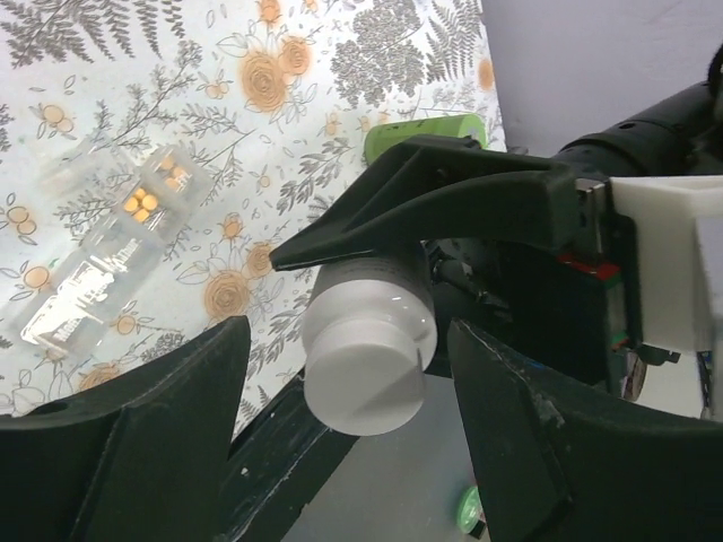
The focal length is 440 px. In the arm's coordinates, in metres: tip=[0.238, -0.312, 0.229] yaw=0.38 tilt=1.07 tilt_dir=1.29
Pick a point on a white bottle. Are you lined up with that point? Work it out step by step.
White bottle: pixel (367, 326)
Spot straight below the gripper: (348, 328)
Offset right in the image ≈ -0.003 m
Offset up in the image ≈ 0.003 m
Image right, in the arm's axes = (cos(yaw), sin(yaw)) = (cos(0.38), sin(0.38)) = (0.929, 0.371)
Image up, in the arm's axes = (-sin(yaw), cos(yaw)) = (-0.371, 0.929)
Move = offset right × image right + offset up × image up = -0.003 × (0.929, 0.371) + 0.003 × (-0.371, 0.929) = (-0.004, 0.002) m
Target = tip + move = (0.238, -0.312) + (-0.004, 0.002) = (0.234, -0.310) m
Distance to move = √((-0.004)² + 0.002²) = 0.004 m
Lined up (within 0.02 m)? 0.004 < 0.02, so yes
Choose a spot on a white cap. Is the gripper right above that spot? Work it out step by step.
White cap: pixel (365, 377)
Spot straight below the gripper: (348, 328)
Offset right in the image ≈ -0.005 m (measured parallel to the ground, though from here the point appears right of the landing spot)
Offset up in the image ≈ -0.013 m
Image right, in the arm's axes = (cos(yaw), sin(yaw)) = (cos(0.38), sin(0.38)) = (0.929, 0.371)
Image up, in the arm's axes = (-sin(yaw), cos(yaw)) = (-0.371, 0.929)
Move = offset right × image right + offset up × image up = -0.005 × (0.929, 0.371) + (-0.013) × (-0.371, 0.929) = (0.000, -0.014) m
Target = tip + move = (0.238, -0.312) + (0.000, -0.014) = (0.238, -0.326) m
Distance to move = √(0.000² + (-0.014)²) = 0.014 m
Lined up (within 0.02 m)? 0.014 < 0.02, so yes
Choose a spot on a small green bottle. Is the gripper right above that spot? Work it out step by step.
Small green bottle: pixel (382, 136)
Spot straight below the gripper: (348, 328)
Offset right in the image ≈ 0.238 m
Offset up in the image ≈ 0.119 m
Image right, in the arm's axes = (cos(yaw), sin(yaw)) = (cos(0.38), sin(0.38)) = (0.929, 0.371)
Image up, in the arm's axes = (-sin(yaw), cos(yaw)) = (-0.371, 0.929)
Move = offset right × image right + offset up × image up = 0.238 × (0.929, 0.371) + 0.119 × (-0.371, 0.929) = (0.177, 0.199) m
Target = tip + move = (0.238, -0.312) + (0.177, 0.199) = (0.415, -0.113) m
Distance to move = √(0.177² + 0.199²) = 0.266 m
Lined up (within 0.02 m)? 0.266 ≥ 0.02, so no
